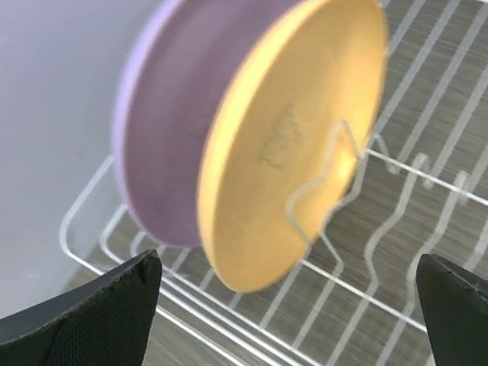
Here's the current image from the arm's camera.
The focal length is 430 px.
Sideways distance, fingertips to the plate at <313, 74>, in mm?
Right: 11 millimeters.
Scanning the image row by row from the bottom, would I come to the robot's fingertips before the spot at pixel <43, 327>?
No.
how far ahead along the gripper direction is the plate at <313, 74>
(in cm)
16.0 centimeters.
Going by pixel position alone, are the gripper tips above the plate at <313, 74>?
No.
